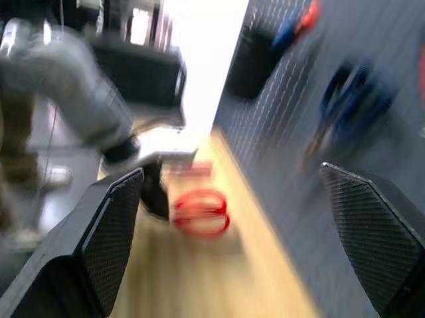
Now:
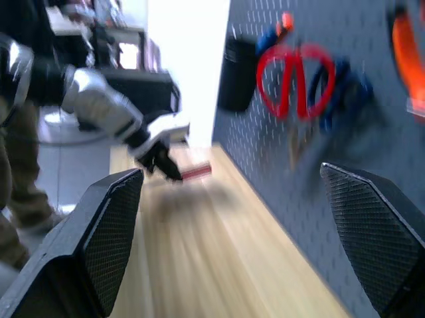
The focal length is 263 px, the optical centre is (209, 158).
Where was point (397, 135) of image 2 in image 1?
[407, 155]
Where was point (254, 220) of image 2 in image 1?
[244, 213]
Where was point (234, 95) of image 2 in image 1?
[244, 83]
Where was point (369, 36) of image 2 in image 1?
[399, 43]
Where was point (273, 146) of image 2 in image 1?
[276, 141]
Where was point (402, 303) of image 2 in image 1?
on the gripper
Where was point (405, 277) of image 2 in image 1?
on the gripper
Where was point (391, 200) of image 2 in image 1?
on the gripper
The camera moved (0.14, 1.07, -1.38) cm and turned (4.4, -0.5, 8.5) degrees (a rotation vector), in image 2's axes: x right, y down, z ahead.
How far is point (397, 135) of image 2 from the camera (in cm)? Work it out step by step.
Same point in image 1: (407, 155)
Lens distortion: small
With the camera's turn undone = (407, 155) rotated by (-4.4, 0.5, -8.5) degrees = (409, 146)
Shift in x = 409 - 397 = 12 px
Pixels from centre = 409 - 209 = 200 px
Depth = (focal length * move right - pixels from centre * move ahead) / shift = (263 * 0.14 - 200 * (-1.38)) / 12 = (36.82 - (-276)) / 12 = 312.82 / 12 = 26.1 cm
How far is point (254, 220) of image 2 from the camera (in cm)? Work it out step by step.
Same point in image 1: (244, 213)
Lens distortion: small
With the camera's turn undone = (244, 213) rotated by (-4.4, 0.5, -8.5) degrees = (256, 228)
Shift in y = 228 - 220 = 8 px, too small to triangulate
Estimated depth ~ 46.0 cm
